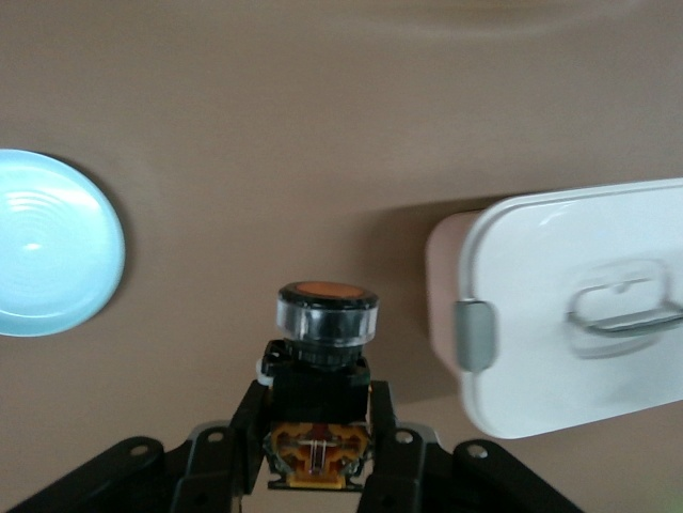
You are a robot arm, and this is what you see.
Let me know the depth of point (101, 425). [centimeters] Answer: 46.6 centimetres.
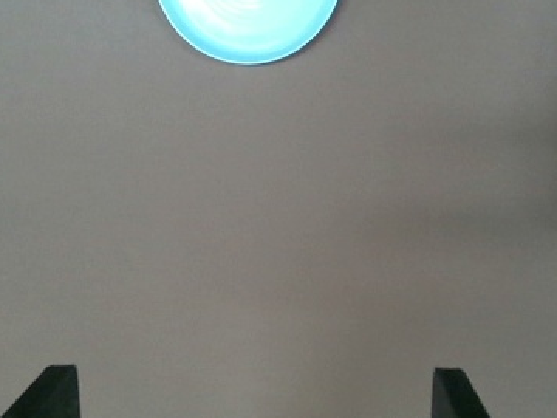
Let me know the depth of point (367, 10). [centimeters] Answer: 58.1 centimetres.
